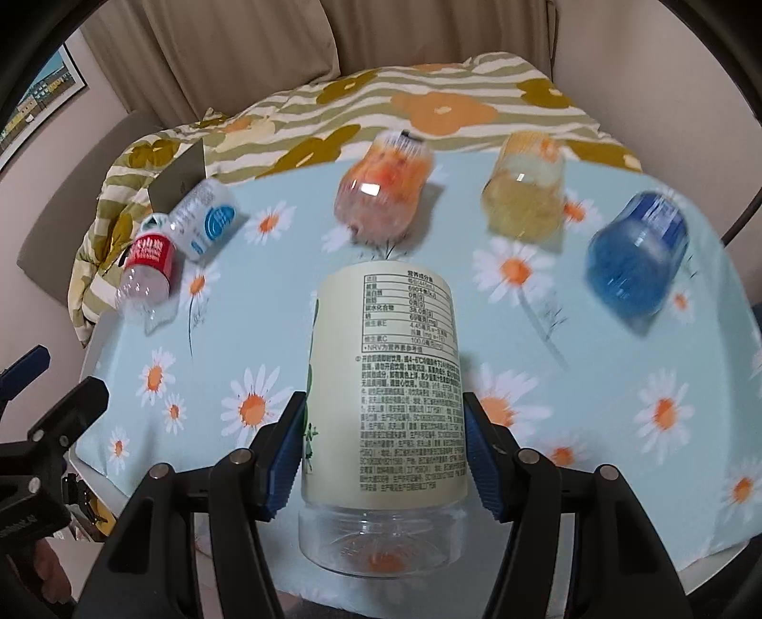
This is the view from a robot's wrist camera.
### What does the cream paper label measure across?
about 5.2 centimetres

